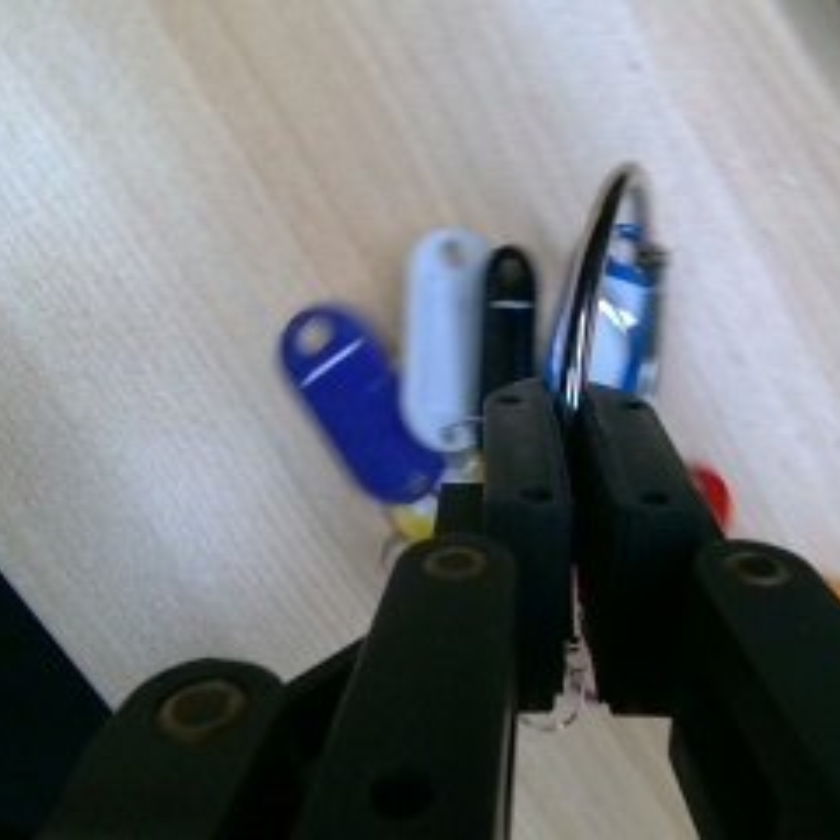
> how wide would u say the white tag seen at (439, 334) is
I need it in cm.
1.6cm.
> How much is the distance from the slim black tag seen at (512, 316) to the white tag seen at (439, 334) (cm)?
1.6cm.
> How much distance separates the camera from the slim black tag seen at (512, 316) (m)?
0.157m.
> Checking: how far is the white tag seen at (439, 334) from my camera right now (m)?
0.158m.
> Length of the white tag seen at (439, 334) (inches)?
1.9in.
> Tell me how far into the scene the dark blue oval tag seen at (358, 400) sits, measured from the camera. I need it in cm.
16.0cm.
